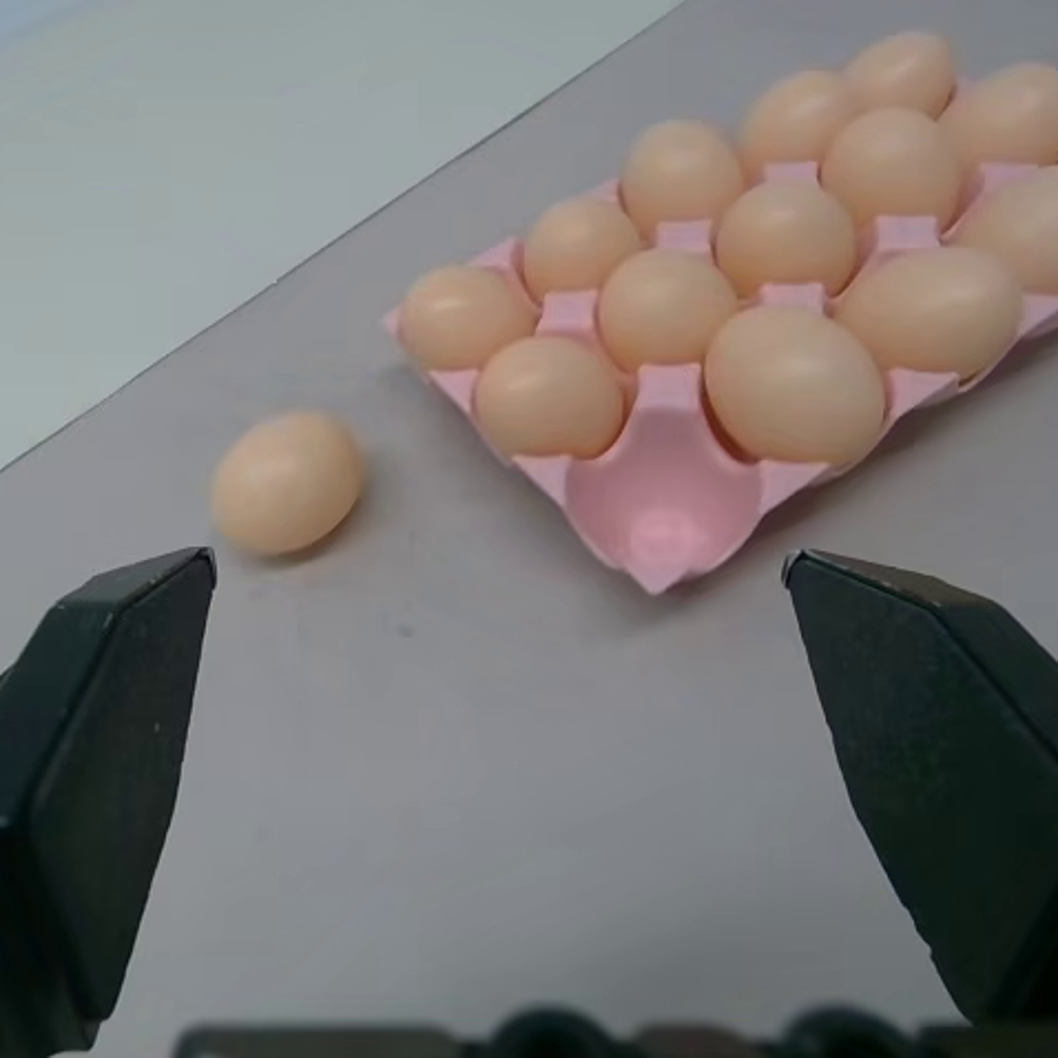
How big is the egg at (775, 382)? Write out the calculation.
Physical span ~ 4.4 cm
Opposite edges: (704, 375), (885, 393)
Span in pixels = sqrt((885 - 704)**2 + (393 - 375)**2) = 182 px
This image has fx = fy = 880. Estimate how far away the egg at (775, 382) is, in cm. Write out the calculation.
Distance = focal length * physical span / span in pixels = 880 * 4.4 / 182 = 21.3 cm
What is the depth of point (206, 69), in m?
0.484
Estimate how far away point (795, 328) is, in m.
0.223
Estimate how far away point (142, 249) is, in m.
0.384
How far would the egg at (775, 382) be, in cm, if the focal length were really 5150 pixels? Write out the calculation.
Distance = focal length * physical span / span in pixels = 5150 * 4.4 / 182 = 124.5 cm
